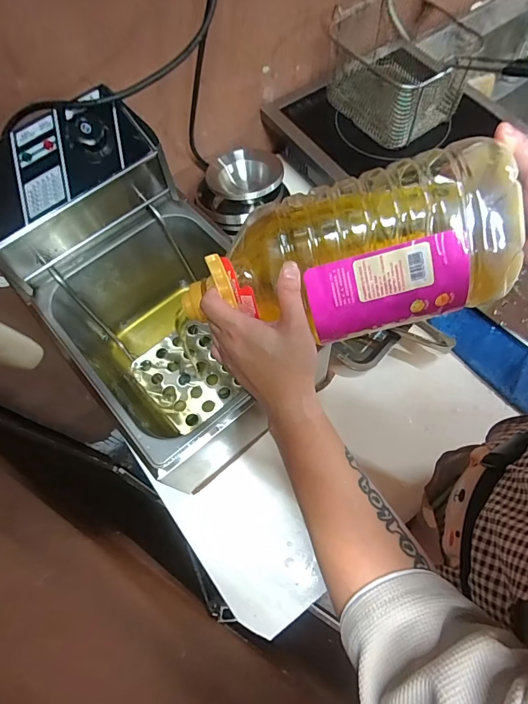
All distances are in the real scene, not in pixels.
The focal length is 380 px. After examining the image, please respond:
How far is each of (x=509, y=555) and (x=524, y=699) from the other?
11.8 cm

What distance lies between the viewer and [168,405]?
0.600 metres

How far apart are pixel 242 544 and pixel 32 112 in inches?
24.58

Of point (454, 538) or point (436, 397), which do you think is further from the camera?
point (436, 397)

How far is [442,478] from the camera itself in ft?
1.524

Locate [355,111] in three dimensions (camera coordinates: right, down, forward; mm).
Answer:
(170, -417, 746)

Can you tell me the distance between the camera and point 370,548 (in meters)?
0.273

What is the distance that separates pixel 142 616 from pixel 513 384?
61.1 cm

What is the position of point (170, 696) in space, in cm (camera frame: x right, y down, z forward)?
(-6.7, 25.1, 24.9)

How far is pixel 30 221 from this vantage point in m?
0.506

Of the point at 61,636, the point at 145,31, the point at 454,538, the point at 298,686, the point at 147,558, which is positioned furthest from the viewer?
the point at 145,31

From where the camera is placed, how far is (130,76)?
0.672 metres

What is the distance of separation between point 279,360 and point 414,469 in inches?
13.87

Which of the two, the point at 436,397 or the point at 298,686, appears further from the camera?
the point at 436,397

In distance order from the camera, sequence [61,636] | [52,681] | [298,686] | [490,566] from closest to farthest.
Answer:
[52,681], [61,636], [490,566], [298,686]

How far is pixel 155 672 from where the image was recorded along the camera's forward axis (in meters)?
0.269

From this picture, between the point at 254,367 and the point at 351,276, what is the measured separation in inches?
4.69

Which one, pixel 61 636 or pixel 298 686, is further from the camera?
pixel 298 686

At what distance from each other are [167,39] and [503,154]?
556mm

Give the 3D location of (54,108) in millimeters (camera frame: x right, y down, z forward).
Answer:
(-255, -289, 531)

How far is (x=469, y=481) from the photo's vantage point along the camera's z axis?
1.318 feet

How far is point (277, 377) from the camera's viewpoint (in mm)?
333

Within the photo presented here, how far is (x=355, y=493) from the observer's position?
304mm
